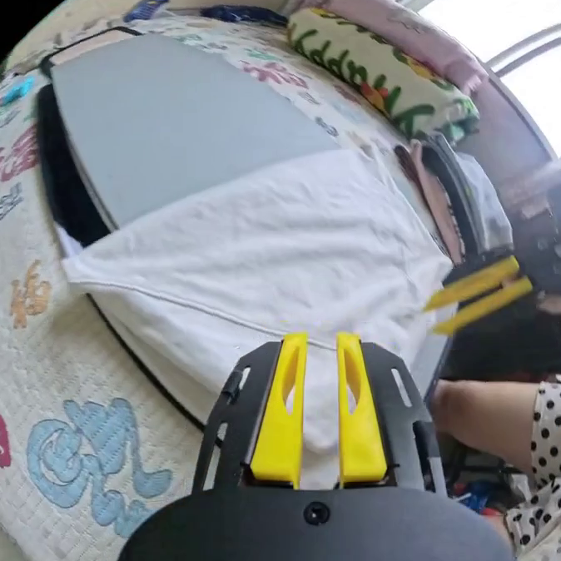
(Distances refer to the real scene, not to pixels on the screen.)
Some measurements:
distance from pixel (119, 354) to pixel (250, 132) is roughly 37.4 centimeters
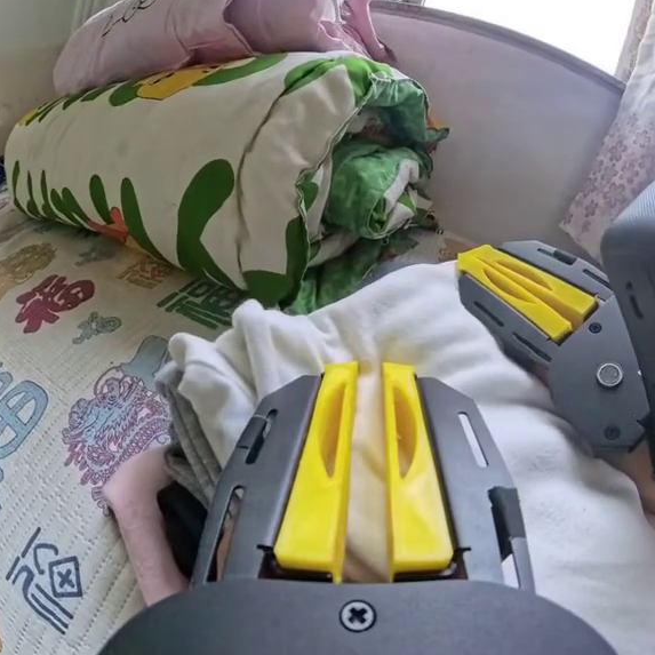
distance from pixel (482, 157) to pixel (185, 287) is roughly 68.1 centimeters
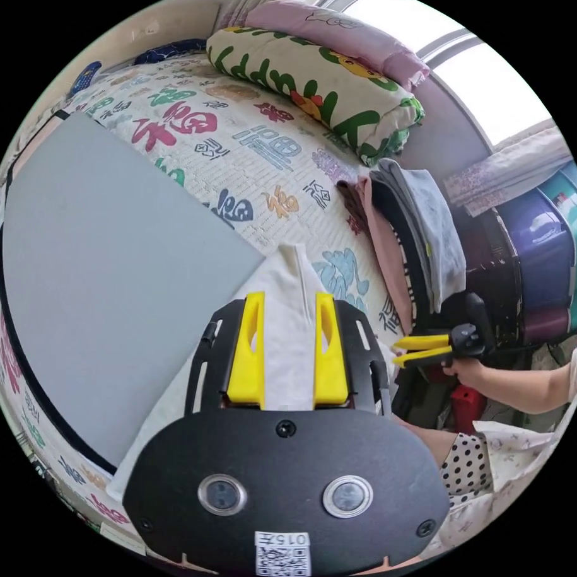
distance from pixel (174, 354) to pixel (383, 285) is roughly 42.3 centimeters
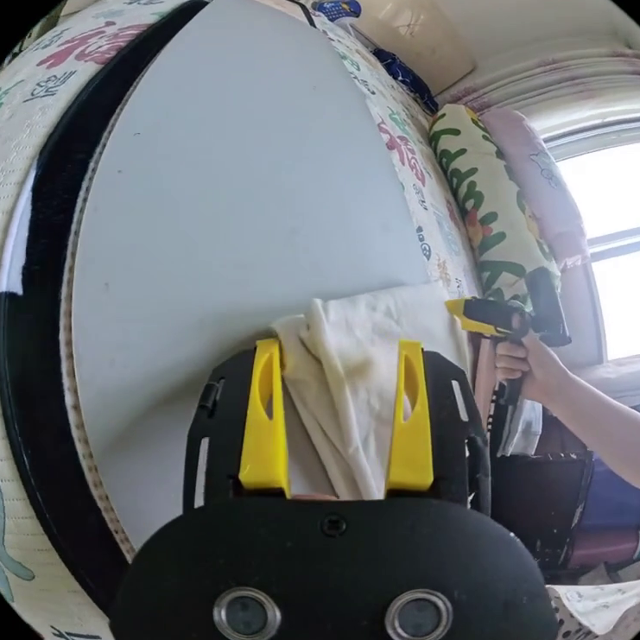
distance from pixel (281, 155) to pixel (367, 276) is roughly 16.4 centimeters
